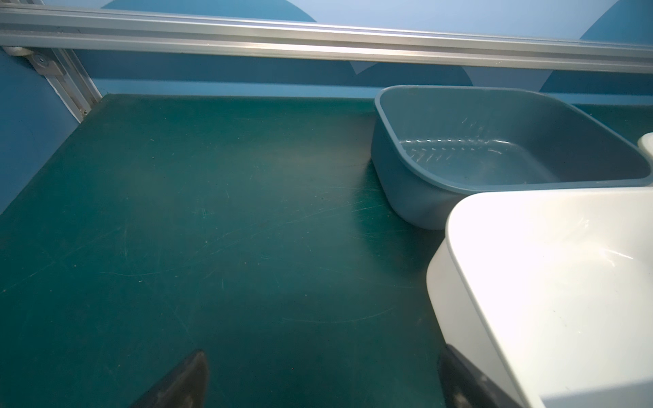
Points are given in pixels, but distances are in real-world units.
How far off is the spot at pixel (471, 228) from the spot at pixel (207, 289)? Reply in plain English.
Best guess: 0.189 meters.
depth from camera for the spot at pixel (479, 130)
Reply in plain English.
0.304 meters, roughly.
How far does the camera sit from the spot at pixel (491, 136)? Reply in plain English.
Maybe 0.311 meters.
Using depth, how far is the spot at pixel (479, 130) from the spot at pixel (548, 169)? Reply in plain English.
Approximately 0.089 meters.
